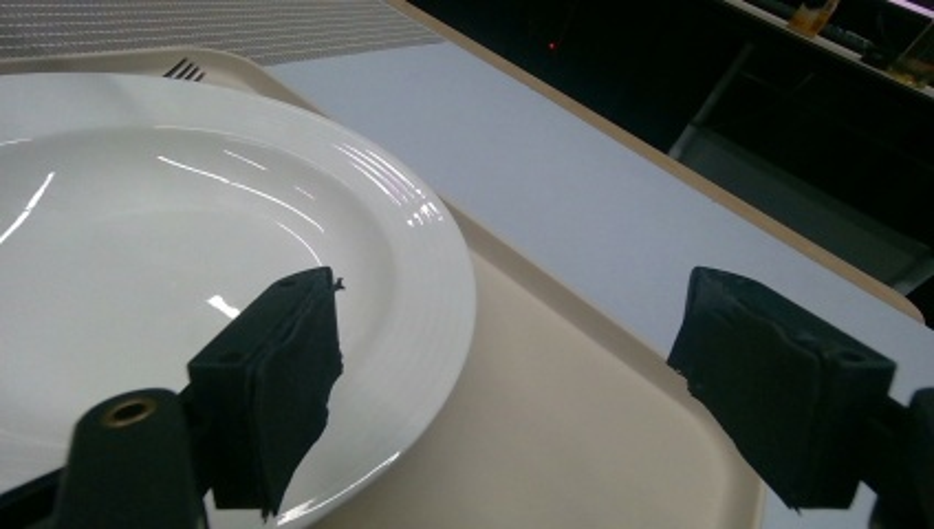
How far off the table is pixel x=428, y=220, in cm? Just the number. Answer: 3.1
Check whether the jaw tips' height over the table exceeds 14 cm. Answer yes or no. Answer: No
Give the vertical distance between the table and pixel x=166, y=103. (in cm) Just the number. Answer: 2.9
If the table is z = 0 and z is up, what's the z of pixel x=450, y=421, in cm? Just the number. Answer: 0.0
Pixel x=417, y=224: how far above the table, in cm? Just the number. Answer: 2.9
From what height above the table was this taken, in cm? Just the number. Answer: 15.1
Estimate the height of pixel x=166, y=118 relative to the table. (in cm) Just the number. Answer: 2.6
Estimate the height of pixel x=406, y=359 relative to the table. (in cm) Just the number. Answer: 2.1
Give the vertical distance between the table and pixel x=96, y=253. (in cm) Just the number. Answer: 0.0
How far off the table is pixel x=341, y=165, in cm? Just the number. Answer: 2.7
